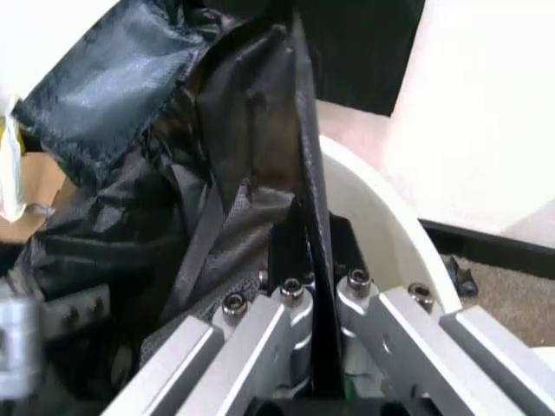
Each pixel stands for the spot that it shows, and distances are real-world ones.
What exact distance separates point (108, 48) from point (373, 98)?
0.26m

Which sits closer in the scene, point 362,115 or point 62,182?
point 362,115

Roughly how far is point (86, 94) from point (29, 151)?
501mm

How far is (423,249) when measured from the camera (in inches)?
7.40

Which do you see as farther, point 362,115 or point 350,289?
point 362,115

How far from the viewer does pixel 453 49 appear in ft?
0.98

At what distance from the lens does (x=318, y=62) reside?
306mm

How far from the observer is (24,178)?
0.47 metres

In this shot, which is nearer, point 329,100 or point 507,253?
point 329,100

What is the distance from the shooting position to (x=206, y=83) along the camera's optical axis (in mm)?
145

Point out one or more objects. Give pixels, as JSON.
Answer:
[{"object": "bag", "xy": [217, 173]}]

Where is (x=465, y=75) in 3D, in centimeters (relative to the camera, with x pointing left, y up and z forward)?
(-21.5, 11.3, 31.1)

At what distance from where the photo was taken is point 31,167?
487 millimetres

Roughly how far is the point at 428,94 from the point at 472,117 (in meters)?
0.06

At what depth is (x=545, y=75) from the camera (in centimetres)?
29.3

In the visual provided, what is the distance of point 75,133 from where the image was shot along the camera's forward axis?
15.5 cm

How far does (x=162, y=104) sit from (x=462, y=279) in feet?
1.62

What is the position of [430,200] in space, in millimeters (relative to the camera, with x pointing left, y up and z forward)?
(-237, 11, 421)
